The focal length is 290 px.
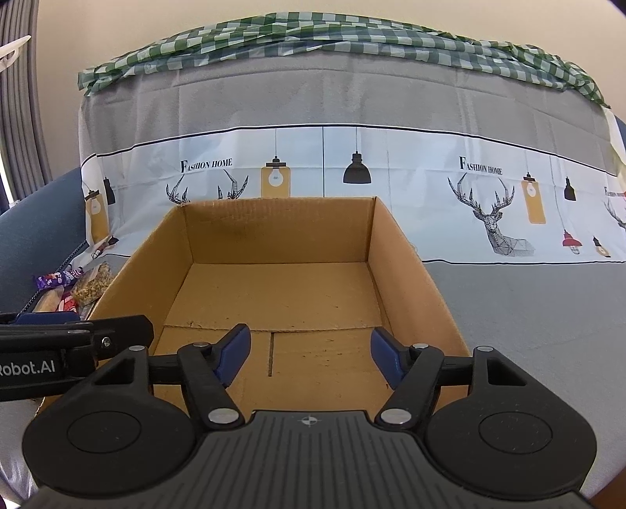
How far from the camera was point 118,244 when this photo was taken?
1.827 feet

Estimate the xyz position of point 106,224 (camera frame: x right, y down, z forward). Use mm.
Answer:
(-470, -90, 552)

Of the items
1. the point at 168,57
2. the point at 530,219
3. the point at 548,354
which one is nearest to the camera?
the point at 548,354

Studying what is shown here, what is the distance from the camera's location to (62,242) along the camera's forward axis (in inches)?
16.86

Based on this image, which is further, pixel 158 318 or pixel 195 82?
pixel 195 82

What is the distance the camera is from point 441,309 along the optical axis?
0.611 feet

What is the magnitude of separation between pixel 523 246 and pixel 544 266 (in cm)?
7.1

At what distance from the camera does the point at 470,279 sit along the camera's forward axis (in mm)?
441

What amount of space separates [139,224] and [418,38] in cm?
76.8

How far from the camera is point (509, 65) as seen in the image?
19.65 inches

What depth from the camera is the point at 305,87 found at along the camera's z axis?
537mm

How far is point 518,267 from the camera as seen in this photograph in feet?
1.526

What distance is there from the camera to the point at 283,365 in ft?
0.951

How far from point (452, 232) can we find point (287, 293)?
0.377 meters

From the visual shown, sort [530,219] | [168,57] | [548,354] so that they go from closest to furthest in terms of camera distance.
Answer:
[548,354]
[168,57]
[530,219]

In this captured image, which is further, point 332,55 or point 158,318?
point 332,55

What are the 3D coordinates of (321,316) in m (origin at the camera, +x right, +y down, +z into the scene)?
(0.013, 0.063, 0.344)

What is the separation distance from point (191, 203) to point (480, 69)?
71.7cm

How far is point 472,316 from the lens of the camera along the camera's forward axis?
366 millimetres

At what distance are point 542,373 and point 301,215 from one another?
39.2cm

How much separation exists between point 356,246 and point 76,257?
0.565 metres

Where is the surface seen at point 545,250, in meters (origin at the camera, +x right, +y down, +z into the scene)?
(0.533, -0.030, 0.503)
